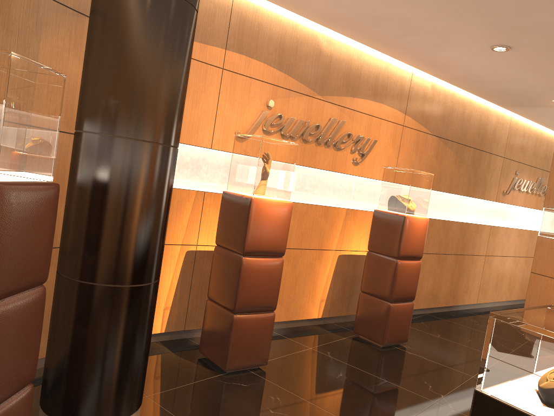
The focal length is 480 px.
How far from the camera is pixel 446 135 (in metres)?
6.85

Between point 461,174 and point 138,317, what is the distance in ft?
19.0

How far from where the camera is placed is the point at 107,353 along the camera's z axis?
277 centimetres

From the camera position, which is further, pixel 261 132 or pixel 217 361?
pixel 261 132

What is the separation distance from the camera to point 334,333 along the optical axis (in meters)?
5.59

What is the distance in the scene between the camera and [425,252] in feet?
22.8

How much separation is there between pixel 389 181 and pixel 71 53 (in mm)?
3513

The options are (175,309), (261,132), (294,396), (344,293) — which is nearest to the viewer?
(294,396)

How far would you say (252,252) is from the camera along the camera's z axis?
156 inches

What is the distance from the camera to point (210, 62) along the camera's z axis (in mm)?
4347

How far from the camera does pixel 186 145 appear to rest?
4.32m

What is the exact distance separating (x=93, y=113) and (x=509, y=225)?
7798 mm

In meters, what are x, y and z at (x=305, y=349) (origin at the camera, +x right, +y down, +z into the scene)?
(0.30, 1.44, 4.91)

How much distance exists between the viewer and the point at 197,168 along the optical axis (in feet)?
14.5

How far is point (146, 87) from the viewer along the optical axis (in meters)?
2.68

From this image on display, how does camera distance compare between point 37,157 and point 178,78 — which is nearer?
point 37,157

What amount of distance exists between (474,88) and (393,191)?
7.66ft

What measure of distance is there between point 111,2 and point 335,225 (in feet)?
12.1

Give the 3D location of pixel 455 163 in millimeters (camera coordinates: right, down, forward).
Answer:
(2646, -660, 7099)

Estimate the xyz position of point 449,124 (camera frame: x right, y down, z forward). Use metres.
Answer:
(2.46, -1.19, 6.85)

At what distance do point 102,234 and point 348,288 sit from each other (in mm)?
3895

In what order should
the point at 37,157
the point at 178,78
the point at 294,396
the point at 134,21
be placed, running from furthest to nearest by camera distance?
the point at 294,396, the point at 178,78, the point at 134,21, the point at 37,157

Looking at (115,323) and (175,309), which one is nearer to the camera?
(115,323)
